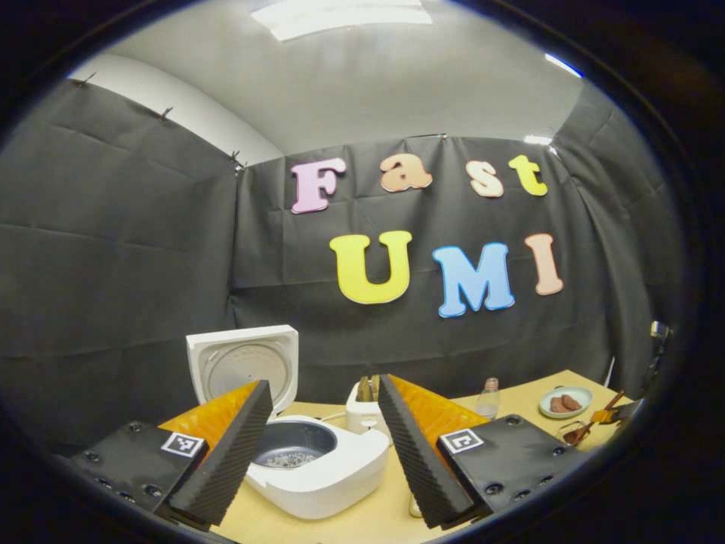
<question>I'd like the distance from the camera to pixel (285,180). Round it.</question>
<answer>~124 cm</answer>
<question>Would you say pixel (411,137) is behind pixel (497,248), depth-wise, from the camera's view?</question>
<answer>Yes</answer>
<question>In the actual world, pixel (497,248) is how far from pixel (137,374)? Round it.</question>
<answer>~155 cm</answer>
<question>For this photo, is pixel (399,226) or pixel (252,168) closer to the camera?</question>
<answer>Pixel (399,226)</answer>
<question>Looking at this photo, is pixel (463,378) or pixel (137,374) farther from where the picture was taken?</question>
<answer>Pixel (463,378)</answer>
